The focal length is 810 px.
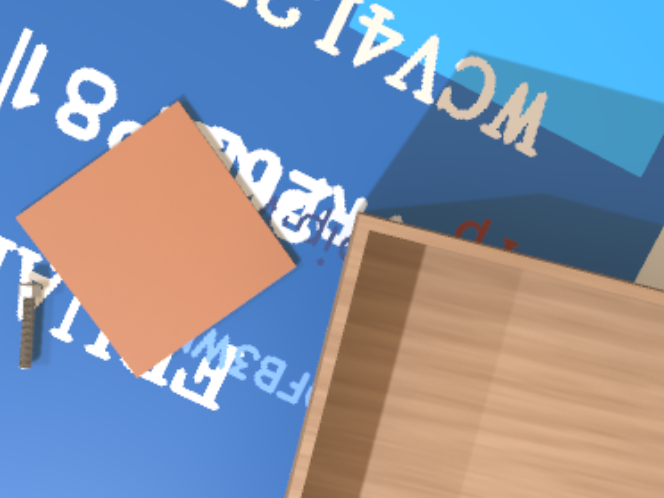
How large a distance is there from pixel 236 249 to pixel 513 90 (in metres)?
0.103

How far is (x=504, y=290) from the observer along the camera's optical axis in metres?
0.262

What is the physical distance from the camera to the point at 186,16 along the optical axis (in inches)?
10.27

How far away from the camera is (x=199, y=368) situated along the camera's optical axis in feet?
0.880

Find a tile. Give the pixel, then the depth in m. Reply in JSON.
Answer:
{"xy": [156, 240], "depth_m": 0.263}

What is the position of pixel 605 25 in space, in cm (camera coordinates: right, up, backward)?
(8.8, 7.1, -25.9)

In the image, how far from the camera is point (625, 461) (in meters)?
0.265

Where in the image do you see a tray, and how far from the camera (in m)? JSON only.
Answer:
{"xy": [627, 461], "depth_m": 0.265}

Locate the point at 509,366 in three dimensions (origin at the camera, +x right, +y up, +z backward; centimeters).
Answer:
(5.9, -3.9, -26.4)

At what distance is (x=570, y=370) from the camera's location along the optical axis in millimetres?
264

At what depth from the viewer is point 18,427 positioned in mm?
270

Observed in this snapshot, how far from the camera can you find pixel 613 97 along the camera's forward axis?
0.855 feet

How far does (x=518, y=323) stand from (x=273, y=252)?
0.084m

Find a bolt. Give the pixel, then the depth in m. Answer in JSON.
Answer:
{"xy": [27, 322], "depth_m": 0.263}

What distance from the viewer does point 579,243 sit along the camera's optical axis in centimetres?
26.4
